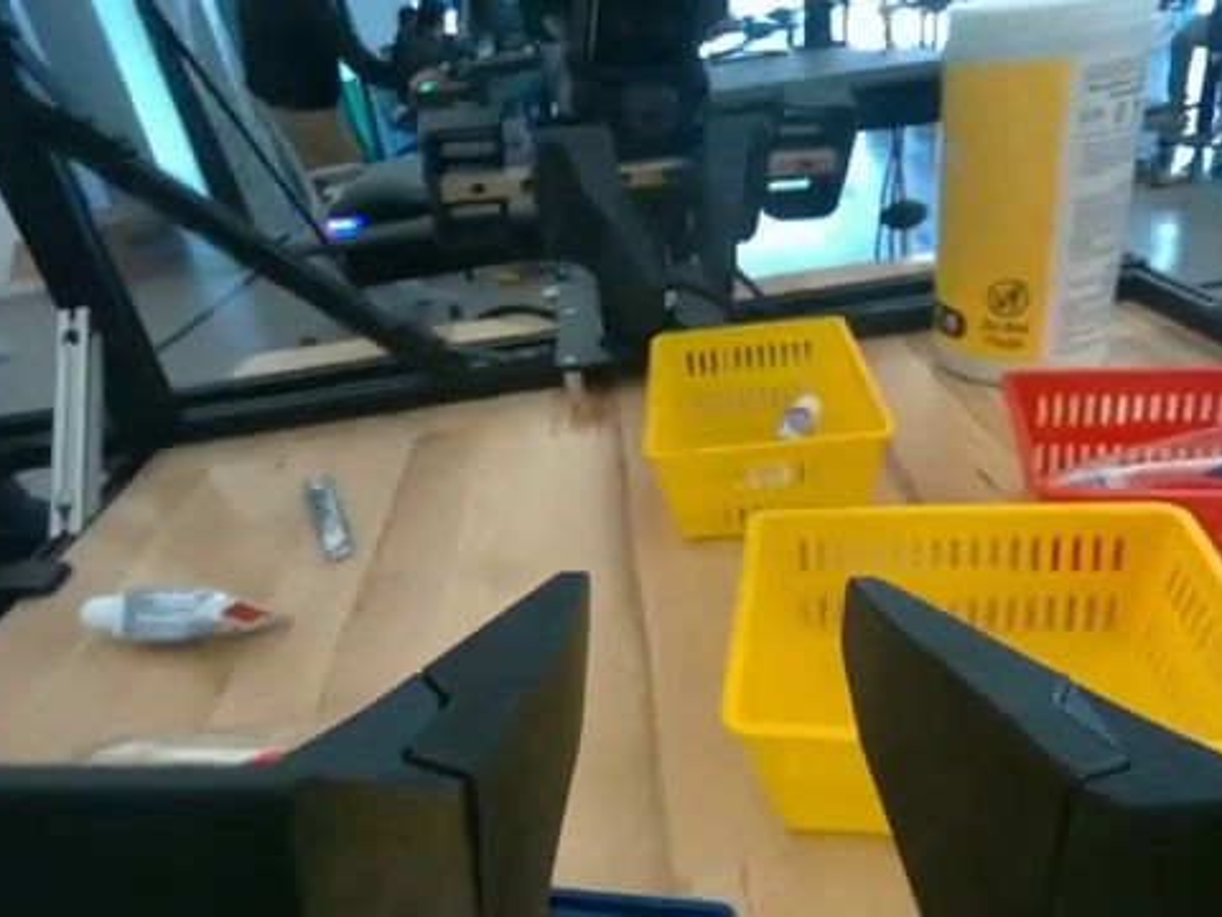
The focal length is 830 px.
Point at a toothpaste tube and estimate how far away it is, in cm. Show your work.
Position in the image: (143, 615)
Edge pixels: (82, 616), (283, 616)
Size in pixels = 283 - 82 = 201 px
Actual size: about 9.7 cm
Distance = focal length * actual size / size in pixels = 830 * 9.7 / 201 = 40.1 cm
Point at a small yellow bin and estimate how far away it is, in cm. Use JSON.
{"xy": [731, 373], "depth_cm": 49.9}
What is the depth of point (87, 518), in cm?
50.7
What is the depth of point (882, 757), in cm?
9.2
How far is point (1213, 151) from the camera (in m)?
3.66
